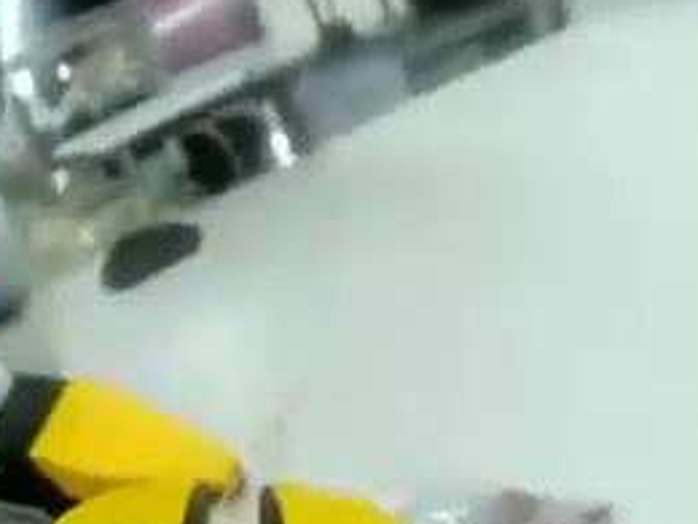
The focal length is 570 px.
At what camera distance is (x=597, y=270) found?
0.26 m

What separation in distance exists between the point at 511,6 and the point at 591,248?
2.68m

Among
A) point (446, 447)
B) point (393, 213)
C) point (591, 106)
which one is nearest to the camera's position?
point (446, 447)

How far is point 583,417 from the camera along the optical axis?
18.3 cm

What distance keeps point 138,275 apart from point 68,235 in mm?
4287

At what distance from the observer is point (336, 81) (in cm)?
246.8

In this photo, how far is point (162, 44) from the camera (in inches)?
33.01

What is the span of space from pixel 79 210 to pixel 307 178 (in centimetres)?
423.4

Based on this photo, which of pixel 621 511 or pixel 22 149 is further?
pixel 22 149

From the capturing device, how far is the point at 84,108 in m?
4.15

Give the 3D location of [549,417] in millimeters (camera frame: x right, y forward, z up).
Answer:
(73, 189, -55)

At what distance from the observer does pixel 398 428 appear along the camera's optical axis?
8.34 inches

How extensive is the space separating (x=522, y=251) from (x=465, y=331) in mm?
75

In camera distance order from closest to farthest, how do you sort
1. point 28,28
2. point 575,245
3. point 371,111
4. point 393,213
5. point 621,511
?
point 621,511 < point 575,245 < point 393,213 < point 371,111 < point 28,28

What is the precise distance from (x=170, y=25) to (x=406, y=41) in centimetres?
163.1

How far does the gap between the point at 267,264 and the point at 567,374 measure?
10.04 inches

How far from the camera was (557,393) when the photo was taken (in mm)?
200

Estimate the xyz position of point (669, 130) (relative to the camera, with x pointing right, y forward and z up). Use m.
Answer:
(0.255, 0.384, 0.093)

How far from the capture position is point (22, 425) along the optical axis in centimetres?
12.4

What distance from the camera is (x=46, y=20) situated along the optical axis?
12.648 feet

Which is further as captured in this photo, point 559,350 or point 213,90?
point 213,90

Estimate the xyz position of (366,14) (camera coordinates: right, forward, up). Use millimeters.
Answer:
(211, 4385, 2005)

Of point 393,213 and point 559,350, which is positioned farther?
point 393,213
